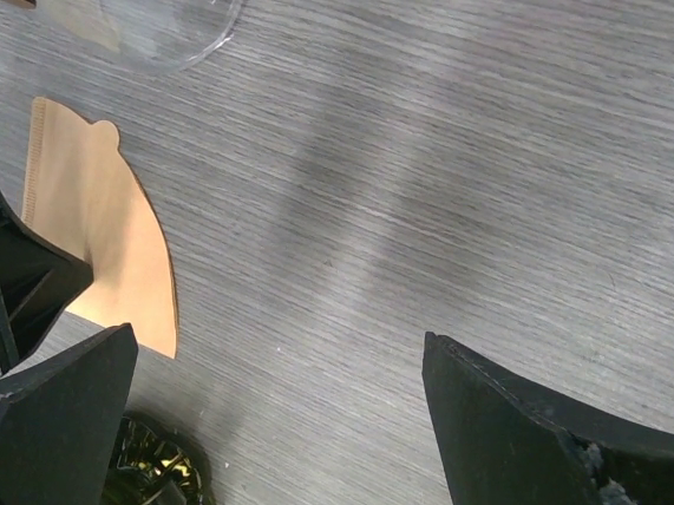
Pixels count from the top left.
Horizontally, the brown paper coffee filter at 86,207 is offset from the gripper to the left.
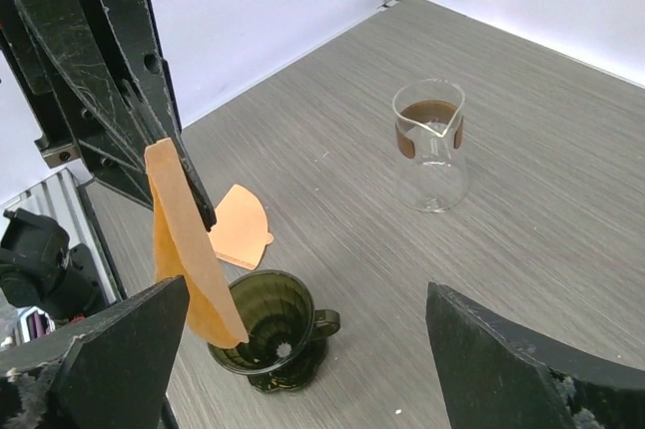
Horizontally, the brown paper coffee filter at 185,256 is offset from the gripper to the left.
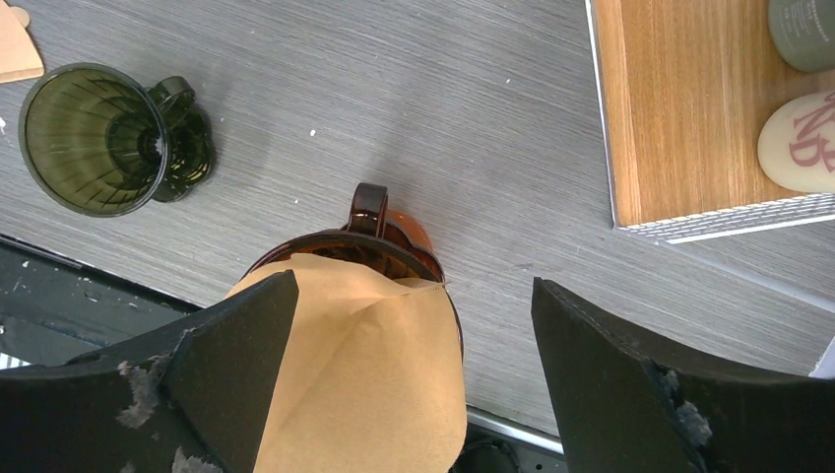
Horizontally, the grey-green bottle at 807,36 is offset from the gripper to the right.
